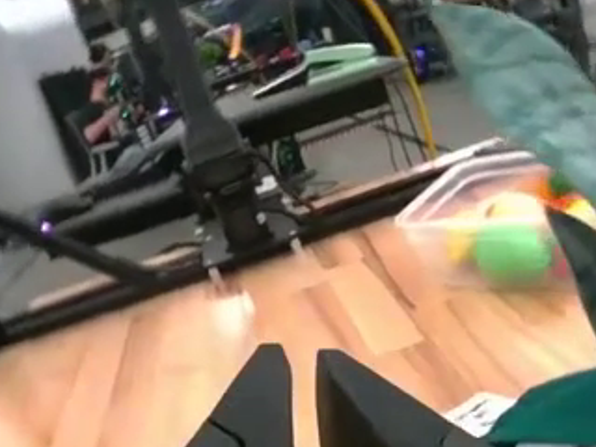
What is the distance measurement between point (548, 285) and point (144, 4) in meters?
0.541

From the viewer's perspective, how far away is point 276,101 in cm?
105.6

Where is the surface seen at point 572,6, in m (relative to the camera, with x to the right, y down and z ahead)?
(2.071, -1.641, 4.958)

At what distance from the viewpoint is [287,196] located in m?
0.914

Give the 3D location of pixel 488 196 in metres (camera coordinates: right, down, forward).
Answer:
(0.195, -0.026, 0.652)

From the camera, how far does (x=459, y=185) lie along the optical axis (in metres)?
0.628

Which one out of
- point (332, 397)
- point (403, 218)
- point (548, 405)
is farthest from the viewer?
point (403, 218)

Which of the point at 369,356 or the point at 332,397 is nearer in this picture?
the point at 332,397

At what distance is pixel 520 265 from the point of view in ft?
1.604

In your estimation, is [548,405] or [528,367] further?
[528,367]

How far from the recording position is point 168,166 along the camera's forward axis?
1170mm

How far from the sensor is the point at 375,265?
2.094 ft

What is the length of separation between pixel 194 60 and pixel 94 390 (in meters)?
0.405

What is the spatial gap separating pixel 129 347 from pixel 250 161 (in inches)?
10.51

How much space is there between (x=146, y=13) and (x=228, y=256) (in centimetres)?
30.9

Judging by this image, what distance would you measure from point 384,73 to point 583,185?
0.961m

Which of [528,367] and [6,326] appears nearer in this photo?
[528,367]

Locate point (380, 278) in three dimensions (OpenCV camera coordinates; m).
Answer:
(0.080, 0.055, 0.605)

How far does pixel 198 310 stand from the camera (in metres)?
0.670

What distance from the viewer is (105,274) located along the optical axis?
74.6cm

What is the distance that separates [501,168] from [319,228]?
0.761 ft

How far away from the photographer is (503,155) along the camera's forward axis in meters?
0.633

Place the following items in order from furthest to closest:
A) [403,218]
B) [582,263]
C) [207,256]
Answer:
[207,256] > [403,218] > [582,263]
